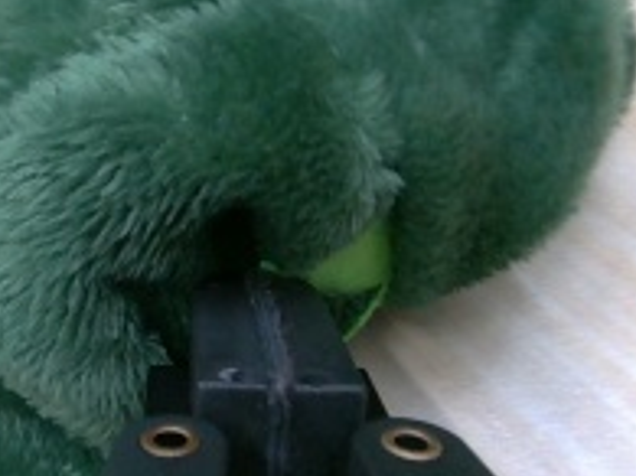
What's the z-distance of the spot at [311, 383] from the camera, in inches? The camera is 2.9in from the spot at [311, 383].
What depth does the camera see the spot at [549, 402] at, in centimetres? Roughly 12.6cm from the viewpoint.
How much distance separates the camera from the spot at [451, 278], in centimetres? Looks like 12.6cm.
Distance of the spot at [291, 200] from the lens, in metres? About 0.098m.
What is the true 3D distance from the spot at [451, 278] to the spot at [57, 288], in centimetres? They're about 6.6cm apart.
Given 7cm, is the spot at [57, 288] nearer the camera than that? No
